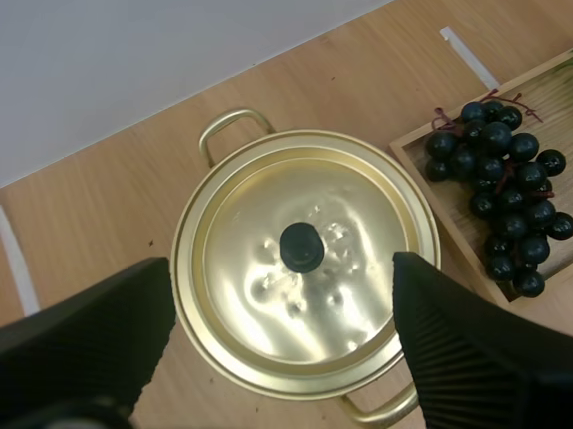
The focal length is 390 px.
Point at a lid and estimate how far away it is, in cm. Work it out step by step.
Pixel: (251, 280)
Edge pixels: (248, 389), (352, 137)
Apparent size = √((352 - 248)² + (389 - 137)²) = 273 px
Actual size ≈ 17.0 cm
Depth = focal length · actual size / apparent size = 390 · 17.0 / 273 = 24.3 cm
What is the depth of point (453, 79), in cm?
37.8
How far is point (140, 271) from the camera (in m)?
0.10
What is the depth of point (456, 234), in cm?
30.1
